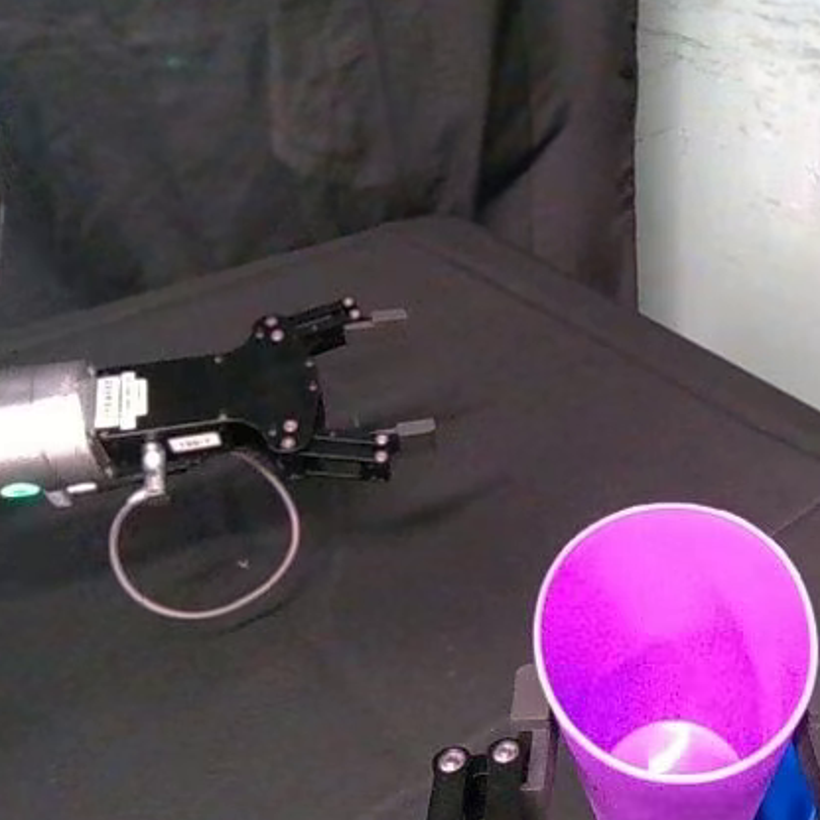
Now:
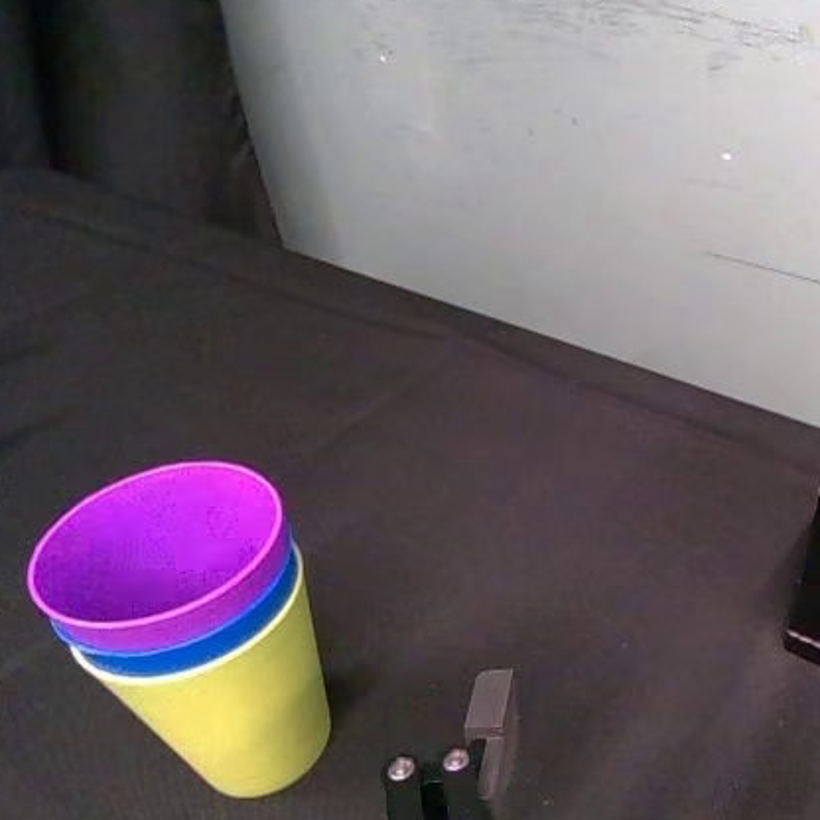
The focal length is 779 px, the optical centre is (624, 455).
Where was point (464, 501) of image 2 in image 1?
out of view
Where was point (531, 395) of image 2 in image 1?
out of view
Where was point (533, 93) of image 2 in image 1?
out of view
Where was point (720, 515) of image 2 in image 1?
out of view
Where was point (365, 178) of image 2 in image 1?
[720, 242]
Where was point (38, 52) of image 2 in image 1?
[481, 122]
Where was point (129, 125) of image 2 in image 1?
[533, 183]
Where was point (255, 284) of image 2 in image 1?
[650, 370]
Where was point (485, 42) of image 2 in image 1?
out of view
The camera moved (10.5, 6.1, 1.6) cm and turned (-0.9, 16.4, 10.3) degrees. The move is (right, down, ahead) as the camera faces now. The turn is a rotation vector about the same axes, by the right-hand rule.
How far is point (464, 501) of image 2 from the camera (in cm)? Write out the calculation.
In image 1: out of view, so can't triangulate
Depth ≈ 38.2 cm
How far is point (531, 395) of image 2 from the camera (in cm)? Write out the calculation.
In image 1: out of view, so can't triangulate
Depth ≈ 45.2 cm
